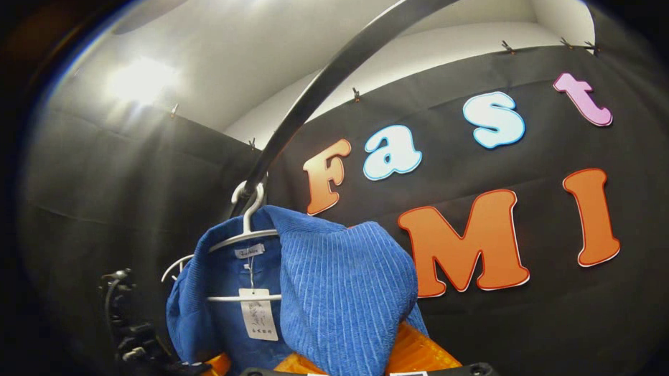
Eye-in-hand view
How far does the camera sit from the spot at pixel (188, 105)? approx. 2100 mm
Determine the distance from the spot at pixel (446, 202) to the spot at pixel (488, 182). approx. 152 mm
Guess how far the curved rail at pixel (360, 49) is from the lens. approx. 123 mm
I need to know if the spot at pixel (214, 95) is closer than 4000 mm to the camera. (yes/no) yes
The spot at pixel (488, 182) farther than the spot at pixel (329, 371) by? approx. 500 mm
What's the camera's distance to the spot at pixel (446, 202)? approx. 637 mm
Quick one: depth of the spot at pixel (306, 95)? approx. 170 mm
